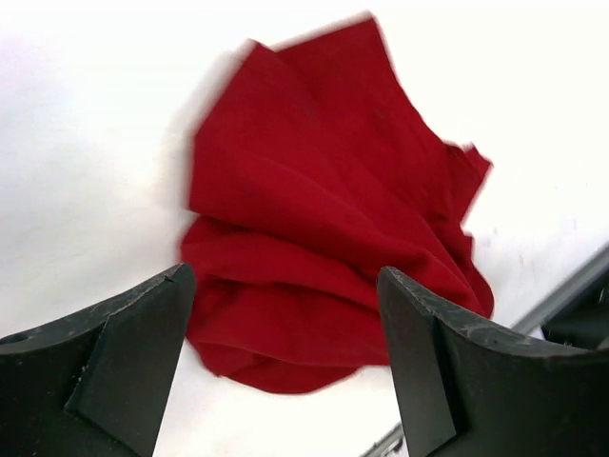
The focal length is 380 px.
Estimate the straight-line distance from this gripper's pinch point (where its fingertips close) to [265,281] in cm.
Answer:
7.3

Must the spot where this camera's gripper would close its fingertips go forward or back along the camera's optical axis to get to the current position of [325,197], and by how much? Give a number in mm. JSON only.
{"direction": "forward", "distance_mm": 75}

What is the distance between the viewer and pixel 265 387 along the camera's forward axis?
0.29 m

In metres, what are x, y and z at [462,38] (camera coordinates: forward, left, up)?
(0.363, -0.163, 0.190)

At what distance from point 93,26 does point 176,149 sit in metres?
0.10

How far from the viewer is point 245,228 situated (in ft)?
0.80

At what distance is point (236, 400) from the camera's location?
1.000 ft

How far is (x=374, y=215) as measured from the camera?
0.29 metres

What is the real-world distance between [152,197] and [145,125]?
0.05m

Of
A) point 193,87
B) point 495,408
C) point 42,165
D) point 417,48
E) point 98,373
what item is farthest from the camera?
point 417,48

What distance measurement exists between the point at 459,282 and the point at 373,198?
106 mm

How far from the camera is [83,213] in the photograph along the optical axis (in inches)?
10.21

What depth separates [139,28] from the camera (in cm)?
26.4

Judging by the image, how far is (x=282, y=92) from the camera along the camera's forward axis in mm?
257

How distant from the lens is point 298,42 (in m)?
0.30

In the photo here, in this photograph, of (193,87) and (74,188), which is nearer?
(74,188)

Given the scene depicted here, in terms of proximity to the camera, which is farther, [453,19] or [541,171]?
[541,171]

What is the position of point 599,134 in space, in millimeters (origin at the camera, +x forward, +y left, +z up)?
(439, -359, 116)

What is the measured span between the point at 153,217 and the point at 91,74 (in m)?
0.11

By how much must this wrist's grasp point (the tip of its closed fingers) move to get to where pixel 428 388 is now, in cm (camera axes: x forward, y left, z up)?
(-5.8, -3.8, -2.2)

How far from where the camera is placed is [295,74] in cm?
29.4

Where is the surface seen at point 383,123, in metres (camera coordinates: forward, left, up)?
(0.320, -0.074, 0.093)

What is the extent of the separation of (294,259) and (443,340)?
14.5cm

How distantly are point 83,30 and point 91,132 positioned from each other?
0.226ft

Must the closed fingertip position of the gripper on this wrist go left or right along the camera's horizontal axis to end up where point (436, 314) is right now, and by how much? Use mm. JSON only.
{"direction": "right", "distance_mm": 40}

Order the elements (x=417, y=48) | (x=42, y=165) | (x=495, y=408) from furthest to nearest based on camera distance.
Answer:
(x=417, y=48), (x=42, y=165), (x=495, y=408)

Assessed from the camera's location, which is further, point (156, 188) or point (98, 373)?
point (156, 188)
